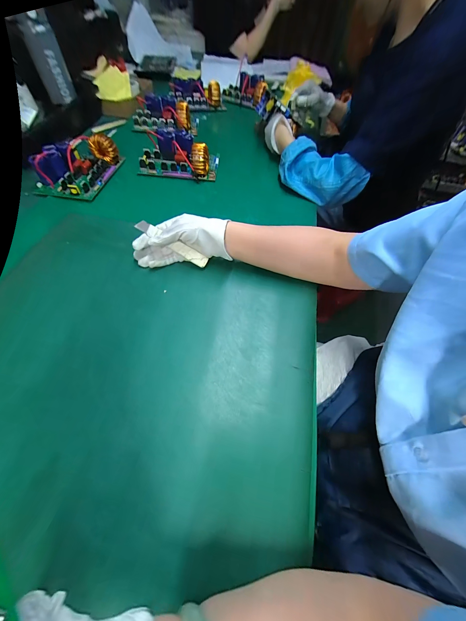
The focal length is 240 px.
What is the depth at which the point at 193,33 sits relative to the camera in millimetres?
1131

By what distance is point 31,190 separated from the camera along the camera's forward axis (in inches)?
20.81

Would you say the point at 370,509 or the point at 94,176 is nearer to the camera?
the point at 370,509

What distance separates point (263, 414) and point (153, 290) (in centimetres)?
26.3

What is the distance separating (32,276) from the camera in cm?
40.6

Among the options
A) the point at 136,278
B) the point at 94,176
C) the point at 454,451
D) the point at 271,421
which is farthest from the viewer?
the point at 94,176

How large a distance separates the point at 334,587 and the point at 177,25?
195.6 centimetres

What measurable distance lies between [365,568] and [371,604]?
0.166 metres

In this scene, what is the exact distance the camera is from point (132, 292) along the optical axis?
404 mm

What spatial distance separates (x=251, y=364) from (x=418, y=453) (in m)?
0.203

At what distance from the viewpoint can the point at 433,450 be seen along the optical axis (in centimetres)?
22.7

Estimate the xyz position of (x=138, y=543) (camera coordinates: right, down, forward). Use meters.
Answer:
(-0.094, 0.232, 0.238)

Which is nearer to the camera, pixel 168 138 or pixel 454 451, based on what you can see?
pixel 454 451

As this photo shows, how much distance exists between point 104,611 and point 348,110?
1.118 meters

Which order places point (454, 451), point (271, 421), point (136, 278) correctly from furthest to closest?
point (136, 278), point (271, 421), point (454, 451)

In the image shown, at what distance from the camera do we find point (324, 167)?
0.537 meters

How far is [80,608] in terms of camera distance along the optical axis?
0.202 m

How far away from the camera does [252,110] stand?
85.1 centimetres

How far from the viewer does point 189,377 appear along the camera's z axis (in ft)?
1.084

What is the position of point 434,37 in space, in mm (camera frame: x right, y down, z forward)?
(392, -532, 463)

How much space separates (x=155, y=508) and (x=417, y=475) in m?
0.272

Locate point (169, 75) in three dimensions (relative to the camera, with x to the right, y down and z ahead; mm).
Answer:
(-252, -939, 949)

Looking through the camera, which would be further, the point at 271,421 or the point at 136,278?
the point at 136,278
